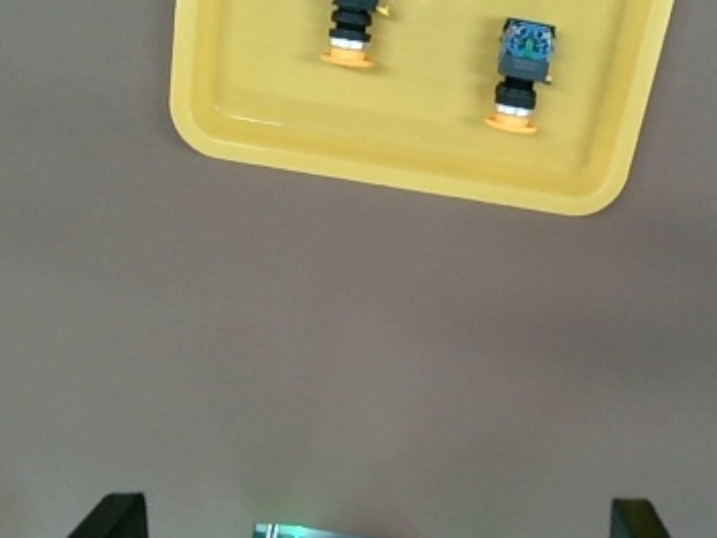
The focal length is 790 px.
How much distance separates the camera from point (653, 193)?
588 mm

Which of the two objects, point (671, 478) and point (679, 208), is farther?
point (671, 478)

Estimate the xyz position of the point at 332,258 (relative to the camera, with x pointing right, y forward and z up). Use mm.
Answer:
(-19, 630, 9)

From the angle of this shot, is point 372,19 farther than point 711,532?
No

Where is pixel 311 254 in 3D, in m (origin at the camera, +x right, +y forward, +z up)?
(-0.035, 0.629, 0.012)

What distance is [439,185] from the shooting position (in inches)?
22.77

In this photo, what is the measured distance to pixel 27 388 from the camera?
0.695 meters

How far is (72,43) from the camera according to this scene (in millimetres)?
581

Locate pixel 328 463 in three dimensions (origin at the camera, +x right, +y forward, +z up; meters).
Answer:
(-0.025, 0.703, -0.170)

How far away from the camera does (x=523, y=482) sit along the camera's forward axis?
69.7 centimetres

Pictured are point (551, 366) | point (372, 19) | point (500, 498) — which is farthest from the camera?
point (500, 498)

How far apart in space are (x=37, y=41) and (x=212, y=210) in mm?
172

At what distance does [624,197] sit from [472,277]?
135 mm

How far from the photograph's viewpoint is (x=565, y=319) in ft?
2.080

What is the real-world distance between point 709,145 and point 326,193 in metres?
0.296

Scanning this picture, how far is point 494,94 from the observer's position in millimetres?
547

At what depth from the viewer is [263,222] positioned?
0.622 meters

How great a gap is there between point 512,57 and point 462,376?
271 millimetres

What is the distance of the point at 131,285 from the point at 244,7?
0.787 feet

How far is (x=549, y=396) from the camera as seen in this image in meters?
0.662

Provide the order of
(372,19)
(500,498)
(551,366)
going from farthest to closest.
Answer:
1. (500,498)
2. (551,366)
3. (372,19)

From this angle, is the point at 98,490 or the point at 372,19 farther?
the point at 98,490

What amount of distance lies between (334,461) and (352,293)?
16.3cm
